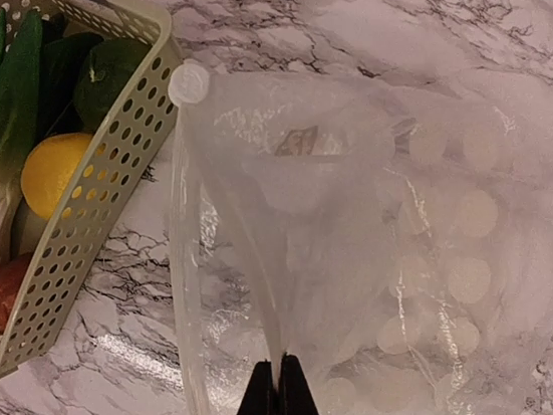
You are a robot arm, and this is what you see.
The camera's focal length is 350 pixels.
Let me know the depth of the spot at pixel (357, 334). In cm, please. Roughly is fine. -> 22
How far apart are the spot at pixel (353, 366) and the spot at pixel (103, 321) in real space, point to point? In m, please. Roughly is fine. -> 0.20
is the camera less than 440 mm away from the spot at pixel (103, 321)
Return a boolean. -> true
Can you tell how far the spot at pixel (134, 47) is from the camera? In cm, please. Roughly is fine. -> 20
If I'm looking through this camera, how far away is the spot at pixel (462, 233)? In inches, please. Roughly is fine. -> 9
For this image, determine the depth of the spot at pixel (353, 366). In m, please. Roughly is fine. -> 0.22
